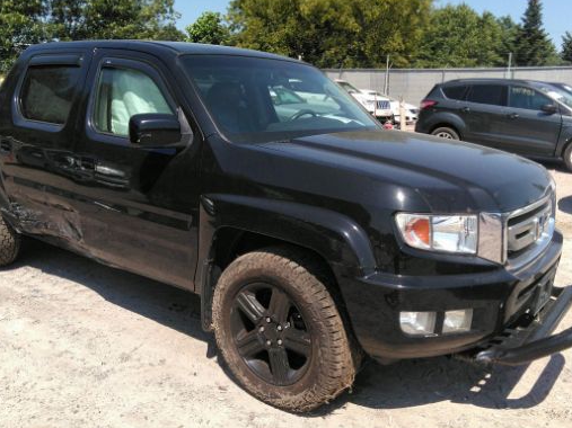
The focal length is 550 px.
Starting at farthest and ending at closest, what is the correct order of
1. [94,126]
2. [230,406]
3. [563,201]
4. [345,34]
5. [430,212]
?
[345,34], [563,201], [94,126], [230,406], [430,212]

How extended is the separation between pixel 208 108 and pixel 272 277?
102 centimetres

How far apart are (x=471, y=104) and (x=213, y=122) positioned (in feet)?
30.4

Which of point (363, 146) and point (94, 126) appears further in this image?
point (94, 126)

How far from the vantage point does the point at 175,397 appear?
2.99 metres

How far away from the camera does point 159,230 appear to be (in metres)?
3.18

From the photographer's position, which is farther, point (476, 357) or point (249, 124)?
point (249, 124)

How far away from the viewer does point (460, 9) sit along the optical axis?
72.7 metres

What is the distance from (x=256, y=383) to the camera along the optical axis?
2.89 meters

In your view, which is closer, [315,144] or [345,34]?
[315,144]

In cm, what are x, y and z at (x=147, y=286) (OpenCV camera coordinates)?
(-114, 60, 451)

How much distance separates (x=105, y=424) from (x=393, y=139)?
2235 millimetres

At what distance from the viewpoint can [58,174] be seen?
12.1 ft

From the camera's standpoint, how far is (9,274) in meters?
4.76

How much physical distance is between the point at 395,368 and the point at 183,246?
1459 millimetres

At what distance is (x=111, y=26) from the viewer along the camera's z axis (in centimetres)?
3076

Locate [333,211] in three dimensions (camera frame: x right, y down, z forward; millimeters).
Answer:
(212, -12, 2466)

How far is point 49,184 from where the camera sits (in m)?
3.80

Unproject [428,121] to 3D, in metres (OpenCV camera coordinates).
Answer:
(3.00, -1.96, 11.68)

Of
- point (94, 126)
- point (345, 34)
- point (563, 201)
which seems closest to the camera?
point (94, 126)

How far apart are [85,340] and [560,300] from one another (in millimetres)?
2903

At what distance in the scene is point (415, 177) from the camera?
2.50m

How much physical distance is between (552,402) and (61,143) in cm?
334
